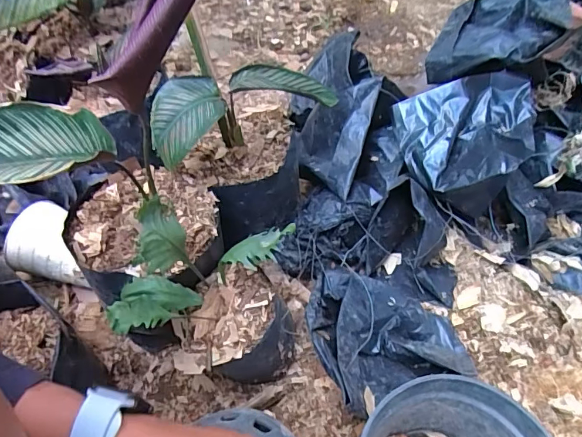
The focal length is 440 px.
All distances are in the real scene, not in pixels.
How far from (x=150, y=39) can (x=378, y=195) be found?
38.2cm

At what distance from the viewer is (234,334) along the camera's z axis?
439 mm

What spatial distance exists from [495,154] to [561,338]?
10.24 inches

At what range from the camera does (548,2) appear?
598mm

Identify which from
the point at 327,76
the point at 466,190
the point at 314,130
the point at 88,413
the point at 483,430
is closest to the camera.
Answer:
the point at 88,413

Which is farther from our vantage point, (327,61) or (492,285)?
(327,61)

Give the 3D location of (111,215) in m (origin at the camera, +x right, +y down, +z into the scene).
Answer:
(-0.194, -0.003, 0.471)

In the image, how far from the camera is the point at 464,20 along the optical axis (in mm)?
622

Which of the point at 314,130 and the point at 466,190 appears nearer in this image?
the point at 466,190

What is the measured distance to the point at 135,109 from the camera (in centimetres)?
36.7

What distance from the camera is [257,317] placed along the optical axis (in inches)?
17.60

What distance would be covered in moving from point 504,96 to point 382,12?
0.614 meters

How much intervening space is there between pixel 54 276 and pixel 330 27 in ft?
2.708

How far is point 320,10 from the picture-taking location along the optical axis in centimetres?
109.3

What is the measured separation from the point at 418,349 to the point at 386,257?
16.7 cm

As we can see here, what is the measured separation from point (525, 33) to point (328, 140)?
0.303 metres

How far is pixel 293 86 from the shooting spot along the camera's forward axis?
0.510m

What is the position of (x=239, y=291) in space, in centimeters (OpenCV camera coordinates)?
(-5.6, 7.9, 46.9)

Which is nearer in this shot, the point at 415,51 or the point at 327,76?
the point at 327,76

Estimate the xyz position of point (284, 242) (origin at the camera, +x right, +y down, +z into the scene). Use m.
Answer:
(-0.009, 0.033, 0.583)

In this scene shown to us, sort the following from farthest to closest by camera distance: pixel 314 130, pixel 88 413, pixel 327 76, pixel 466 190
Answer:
pixel 327 76 > pixel 314 130 > pixel 466 190 > pixel 88 413

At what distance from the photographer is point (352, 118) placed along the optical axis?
0.589 meters

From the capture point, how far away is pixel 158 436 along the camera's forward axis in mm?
290
